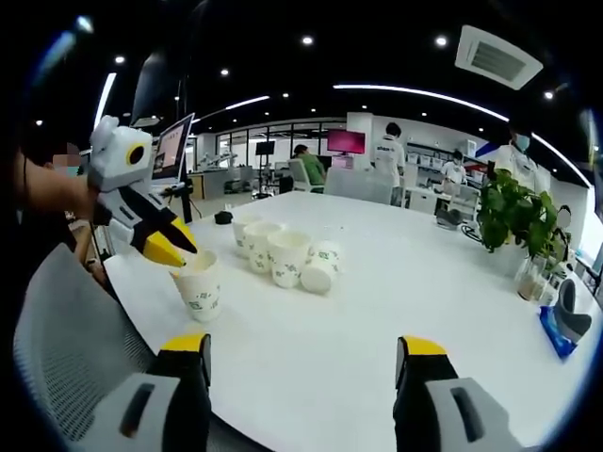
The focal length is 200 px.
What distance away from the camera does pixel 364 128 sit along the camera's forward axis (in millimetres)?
4171

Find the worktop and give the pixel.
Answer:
(415, 282)

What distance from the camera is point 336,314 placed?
0.289 m

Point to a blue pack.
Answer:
(558, 331)

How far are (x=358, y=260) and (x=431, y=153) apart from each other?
4.924 m

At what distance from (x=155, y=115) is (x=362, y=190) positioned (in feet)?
17.644

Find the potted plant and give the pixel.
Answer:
(514,218)

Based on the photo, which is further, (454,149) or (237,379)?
(454,149)

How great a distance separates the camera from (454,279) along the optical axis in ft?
1.217

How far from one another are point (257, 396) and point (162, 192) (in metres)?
0.583

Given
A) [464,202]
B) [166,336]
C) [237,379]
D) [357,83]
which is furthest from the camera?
[357,83]

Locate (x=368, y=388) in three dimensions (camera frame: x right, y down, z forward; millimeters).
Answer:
(75, 163, 169)

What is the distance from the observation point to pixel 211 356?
19.8cm

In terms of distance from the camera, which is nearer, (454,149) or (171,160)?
(171,160)

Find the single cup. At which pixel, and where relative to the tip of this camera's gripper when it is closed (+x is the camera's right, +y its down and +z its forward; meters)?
(199, 285), offset (-0.140, -0.001, 0.096)

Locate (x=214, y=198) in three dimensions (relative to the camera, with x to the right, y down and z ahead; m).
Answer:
(-2.239, -1.135, 4.682)

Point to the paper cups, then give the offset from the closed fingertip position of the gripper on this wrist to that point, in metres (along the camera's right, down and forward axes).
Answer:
(283,256), offset (-0.041, -0.033, 0.187)

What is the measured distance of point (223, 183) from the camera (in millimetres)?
4890

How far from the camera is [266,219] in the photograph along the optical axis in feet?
2.350

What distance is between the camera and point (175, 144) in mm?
536

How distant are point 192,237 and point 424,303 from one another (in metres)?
0.387

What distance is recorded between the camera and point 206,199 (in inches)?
180.01
